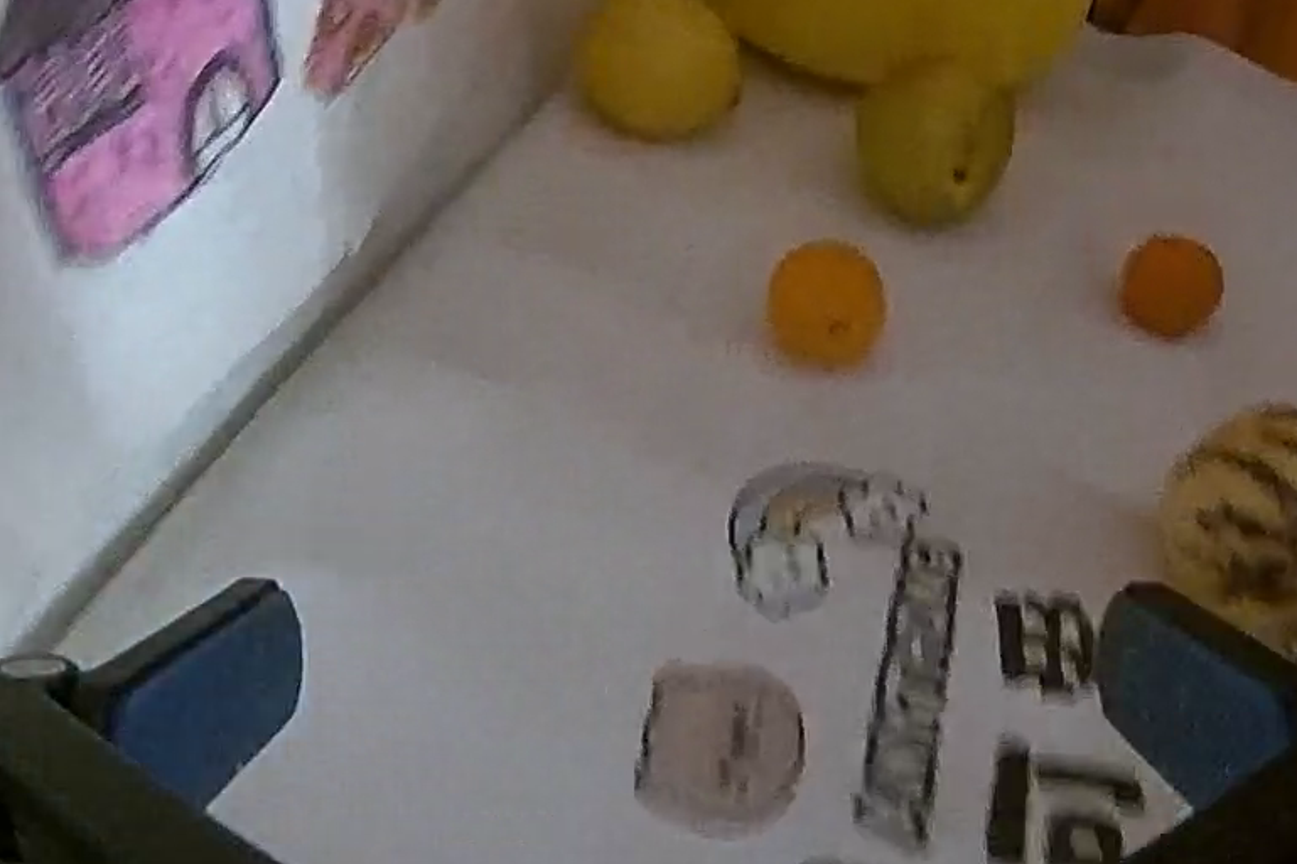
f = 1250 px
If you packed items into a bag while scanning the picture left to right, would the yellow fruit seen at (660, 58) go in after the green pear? No.
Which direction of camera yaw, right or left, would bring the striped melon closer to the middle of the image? Right.
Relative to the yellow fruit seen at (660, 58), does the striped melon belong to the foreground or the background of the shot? The foreground.
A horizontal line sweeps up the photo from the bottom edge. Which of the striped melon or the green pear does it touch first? The striped melon.
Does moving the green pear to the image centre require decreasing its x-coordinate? Yes.
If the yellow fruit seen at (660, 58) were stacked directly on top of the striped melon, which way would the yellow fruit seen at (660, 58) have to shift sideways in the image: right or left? Right.
